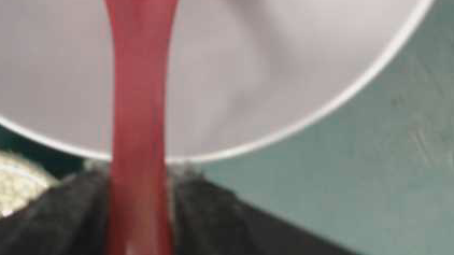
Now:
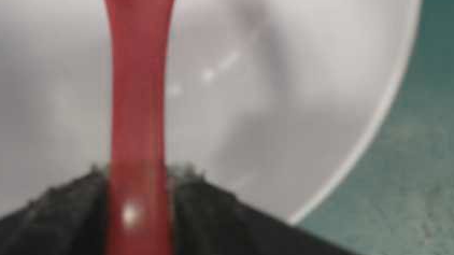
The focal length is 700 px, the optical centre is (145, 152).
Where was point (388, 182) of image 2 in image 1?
[440, 38]
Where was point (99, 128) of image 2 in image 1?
out of view
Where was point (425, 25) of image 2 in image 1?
out of view
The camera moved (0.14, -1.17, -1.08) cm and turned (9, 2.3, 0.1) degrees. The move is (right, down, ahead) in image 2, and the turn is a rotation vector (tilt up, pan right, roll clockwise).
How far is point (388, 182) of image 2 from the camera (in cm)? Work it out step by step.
Match in image 1: (440, 38)
Lens distortion: small
With the camera's turn undone = (440, 38) rotated by (-9, -2.3, -0.1) degrees = (404, 149)
Parallax in y = 149 - 182 = -33 px
Pixels from centre = 149 - 152 = -3 px
Depth = (focal length · move down - pixels from centre · move ahead) / parallax = (700 · (-1.17) - (-3) · (-1.08)) / (-33) = (-819 - 3.24) / (-33) = -822.24 / (-33) = 24.9 cm
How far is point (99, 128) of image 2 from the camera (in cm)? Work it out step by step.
Match in image 1: out of view, so can't triangulate
Estimated depth ≈ 24.1 cm
